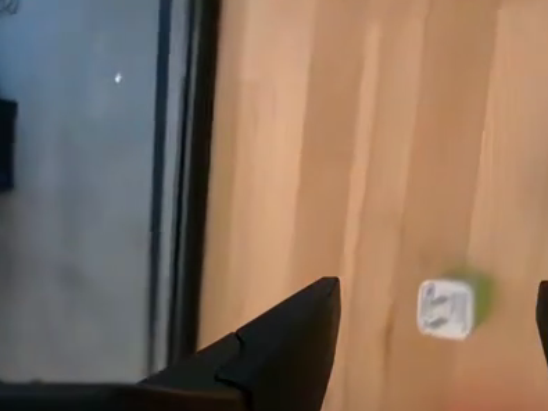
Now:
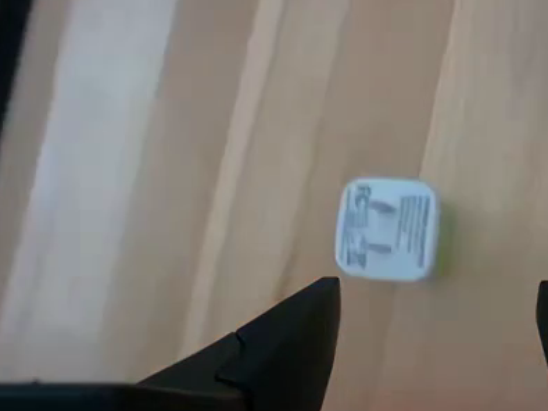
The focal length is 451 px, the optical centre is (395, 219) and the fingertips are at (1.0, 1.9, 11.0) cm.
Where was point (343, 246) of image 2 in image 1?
[421, 317]
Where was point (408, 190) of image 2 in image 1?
[455, 288]
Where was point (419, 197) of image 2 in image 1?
[461, 292]
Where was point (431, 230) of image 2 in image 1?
[469, 309]
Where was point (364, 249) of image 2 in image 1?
[433, 320]
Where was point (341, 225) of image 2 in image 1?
[420, 306]
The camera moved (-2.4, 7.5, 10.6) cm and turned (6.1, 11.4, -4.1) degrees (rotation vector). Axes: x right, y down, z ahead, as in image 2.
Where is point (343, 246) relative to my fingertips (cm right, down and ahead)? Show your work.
Same point in image 1: (421, 317)
Lens distortion: small
With the camera's turn undone = (421, 317) rotated by (-6.1, -11.4, 4.1) degrees = (321, 368)
Shift in y = 368 - 246 = 122 px
Pixels from centre = 368 - 219 = 149 px
Depth = (focal length * move down - pixels from centre * move ahead) / shift = (451 * 7.5 - 149 * 10.6) / 122 = (3382.5 - 1579.4) / 122 = 1803.1 / 122 = 14.8 cm
Right of the camera = (x - centre x) * depth / focal length = (343 - 395) * 14.8 / 451 = -1.7 cm
Down from the camera = (y - centre y) * depth / focal length = (246 - 219) * 14.8 / 451 = 0.9 cm
Offset = (right, down, depth) - fingertips = (-1.7, 0.9, 14.8) - (1.0, 1.9, 11.0) = (-2.7, -1.0, 3.8) cm
Between the fingers? no
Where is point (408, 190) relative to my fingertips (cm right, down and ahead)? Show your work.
Same point in image 1: (455, 288)
Lens distortion: small
With the camera's turn undone = (455, 288) rotated by (-6.1, -11.4, 4.1) degrees = (358, 339)
Shift in y = 339 - 190 = 149 px
Pixels from centre = 339 - 219 = 120 px
Depth = (focal length * move down - pixels from centre * move ahead) / shift = (451 * 7.5 - 120 * 10.6) / 149 = (3382.5 - 1272) / 149 = 2110.5 / 149 = 14.2 cm
Right of the camera = (x - centre x) * depth / focal length = (408 - 395) * 14.2 / 451 = 0.4 cm
Down from the camera = (y - centre y) * depth / focal length = (190 - 219) * 14.2 / 451 = -0.9 cm
Offset = (right, down, depth) - fingertips = (0.4, -0.9, 14.2) - (1.0, 1.9, 11.0) = (-0.6, -2.8, 3.2) cm
Between the fingers? no
